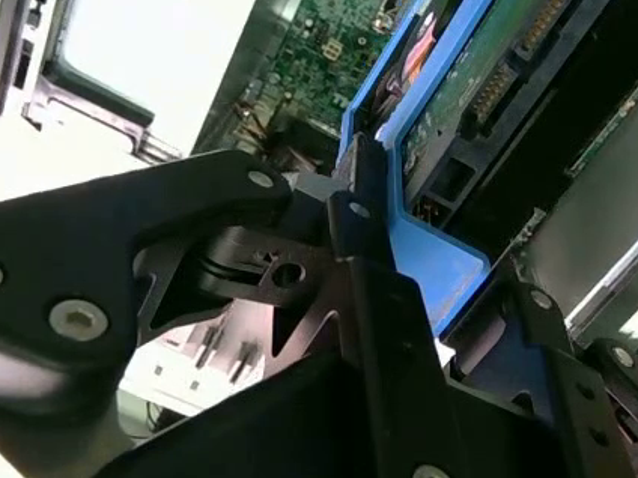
Give the depth of the surface at (125,194) relative to the camera. I need it in inches. A rough figure will do. Number only. 4
Which lies at a shorter distance from the camera: the surface at (494,230) or the surface at (315,295)? surface at (315,295)
Checking: how far is the surface at (509,293) from the surface at (125,194)? I need it in inches. A rough figure will do. Number only. 3
